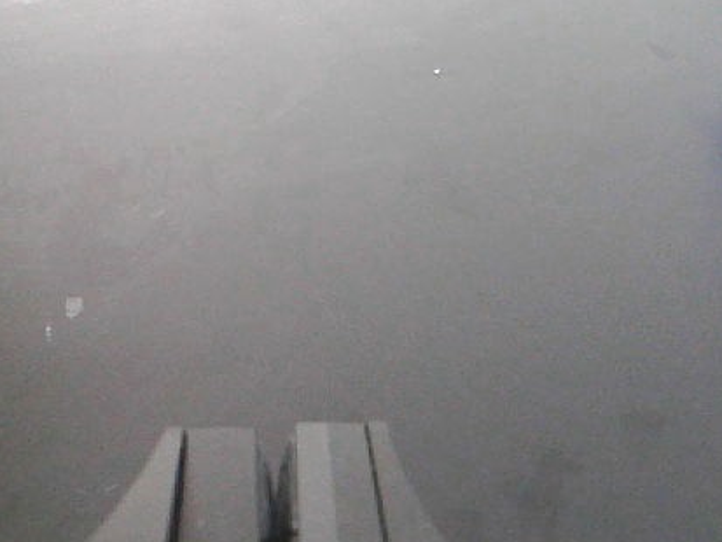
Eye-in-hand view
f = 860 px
What's the camera depth reading for point (451,70)?
A: 0.922m B: 0.532m
B: 0.532m
Say which is more distant from the camera: point (317,156) or point (406,446).
A: point (317,156) B: point (406,446)
A: point (317,156)
depth check: point (13,406) vs point (250,25), which is farther
A: point (13,406) B: point (250,25)
B: point (250,25)
Please tell me the depth of point (619,375) as seen from the camera.
A: 0.200m B: 0.312m
B: 0.312m
Does the gap between the lens and point (355,350) exceed 0.8m?
A: Yes B: No
B: No
distance point (13,406) and point (406,446)
A: 0.151m B: 0.091m
A: 0.151m
